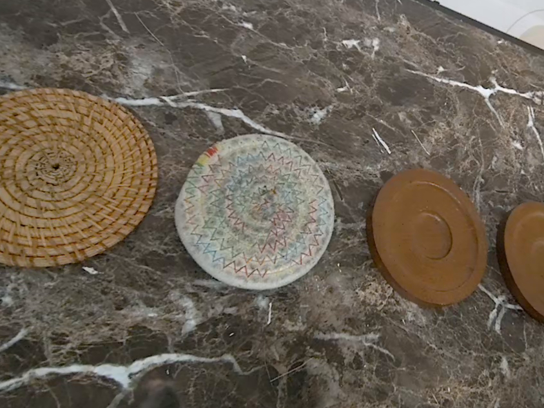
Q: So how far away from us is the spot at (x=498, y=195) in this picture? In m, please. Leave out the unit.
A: 0.381
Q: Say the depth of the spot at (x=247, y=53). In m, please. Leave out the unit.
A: 0.370
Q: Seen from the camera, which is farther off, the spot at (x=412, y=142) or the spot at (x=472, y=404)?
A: spot at (x=412, y=142)
